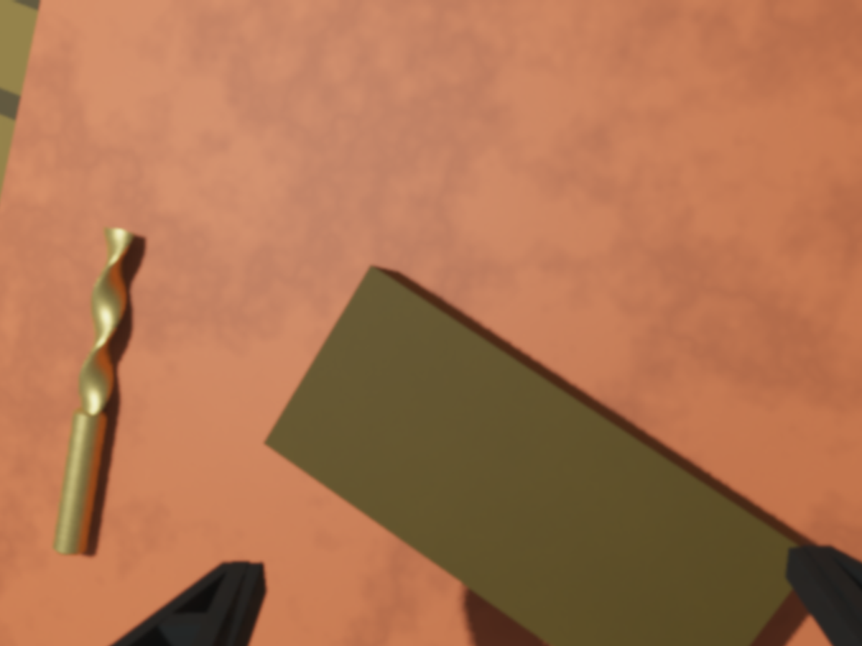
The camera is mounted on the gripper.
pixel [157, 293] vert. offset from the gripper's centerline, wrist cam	Up: 2.1 centimetres.
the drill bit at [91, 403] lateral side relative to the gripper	Left.
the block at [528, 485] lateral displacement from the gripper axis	Right: 0.4 centimetres.
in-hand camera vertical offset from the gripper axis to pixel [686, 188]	Up: 4.6 centimetres.
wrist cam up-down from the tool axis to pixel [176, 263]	Up: 2.7 centimetres.
